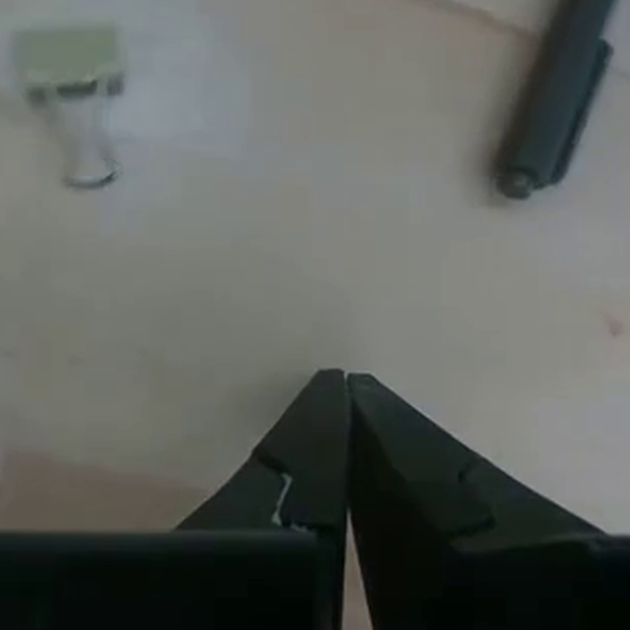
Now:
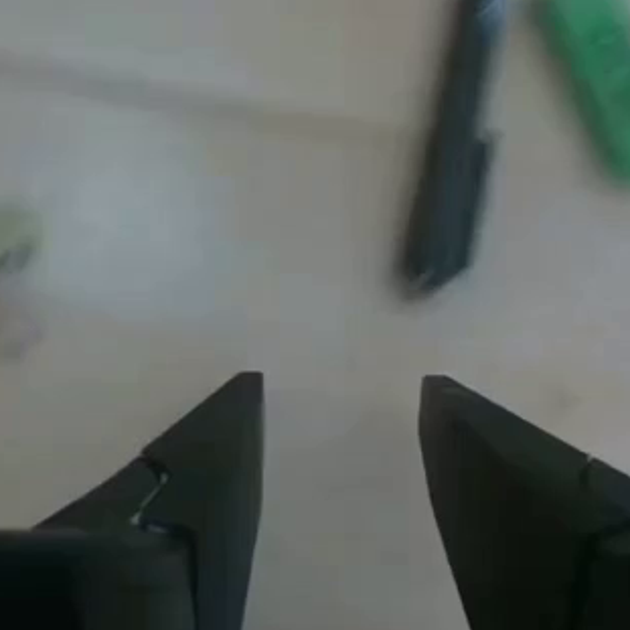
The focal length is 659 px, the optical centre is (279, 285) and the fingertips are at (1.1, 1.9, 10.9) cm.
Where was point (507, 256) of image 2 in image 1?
[597, 174]
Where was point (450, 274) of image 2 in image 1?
[542, 185]
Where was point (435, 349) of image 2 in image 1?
[506, 256]
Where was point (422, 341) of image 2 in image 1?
[497, 245]
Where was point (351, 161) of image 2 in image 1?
[458, 47]
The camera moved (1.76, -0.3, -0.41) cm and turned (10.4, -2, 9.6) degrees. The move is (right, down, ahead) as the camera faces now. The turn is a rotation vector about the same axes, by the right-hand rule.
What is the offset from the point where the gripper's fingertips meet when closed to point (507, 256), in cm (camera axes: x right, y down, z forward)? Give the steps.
Same point in image 1: (597, 174)
Lens distortion: small
With the camera's turn undone = (597, 174) rotated by (-10.4, 2, -9.6) degrees = (606, 240)
Parallax in x = 606 - 507 = 99 px
Pixels from centre = 606 - 279 = 327 px
Depth = (focal length * move right - pixels from centre * move ahead) / parallax = (659 * 1.76 - 327 * (-0.41)) / 99 = (1159.84 - (-134.07)) / 99 = 1293.91 / 99 = 13.1 cm
Right of the camera = (x - centre x) * depth / focal length = (507 - 279) * 13.1 / 659 = 4.5 cm
Down from the camera = (y - centre y) * depth / focal length = (256 - 285) * 13.1 / 659 = -0.6 cm
Offset = (right, down, depth) - fingertips = (4.5, -0.6, 13.1) - (1.1, 1.9, 10.9) = (3.4, -2.5, 2.2) cm
Between the fingers? no
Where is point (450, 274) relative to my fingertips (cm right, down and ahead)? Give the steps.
Same point in image 1: (542, 185)
Lens distortion: small
With the camera's turn undone = (542, 185) rotated by (-10.4, 2, -9.6) degrees = (554, 260)
Parallax in x = 554 - 450 = 104 px
Pixels from centre = 554 - 279 = 275 px
Depth = (focal length * move right - pixels from centre * move ahead) / parallax = (659 * 1.76 - 275 * (-0.41)) / 104 = (1159.84 - (-112.75)) / 104 = 1272.59 / 104 = 12.2 cm
Right of the camera = (x - centre x) * depth / focal length = (450 - 279) * 12.2 / 659 = 3.2 cm
Down from the camera = (y - centre y) * depth / focal length = (274 - 285) * 12.2 / 659 = -0.2 cm
Offset = (right, down, depth) - fingertips = (3.2, -0.2, 12.2) - (1.1, 1.9, 10.9) = (2.1, -2.1, 1.3) cm
Between the fingers? no
